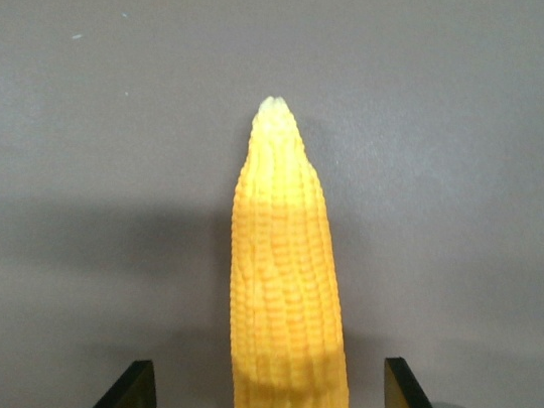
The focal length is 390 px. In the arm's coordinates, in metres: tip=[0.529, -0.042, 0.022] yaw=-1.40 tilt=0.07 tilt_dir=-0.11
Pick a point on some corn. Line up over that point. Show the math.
Corn: pixel (288, 358)
Where the gripper would land: (270, 365)
Error right in the picture ≈ 0.008 m
Error up in the picture ≈ 0.010 m
Picture right, in the arm's axes = (cos(yaw), sin(yaw)) = (cos(-1.40), sin(-1.40)) = (0.170, -0.985)
Picture up, in the arm's axes = (-sin(yaw), cos(yaw)) = (0.985, 0.170)
Move = error right · picture right + error up · picture up = 0.008 · (0.170, -0.985) + 0.010 · (0.985, 0.170) = (0.011, -0.006) m
Target = tip + move = (0.529, -0.042) + (0.011, -0.006) = (0.540, -0.048) m
Length of the move = √(0.011² + (-0.006)²) = 0.013 m
Lined up before the move (within 0.02 m)? 0.013 < 0.02, so yes
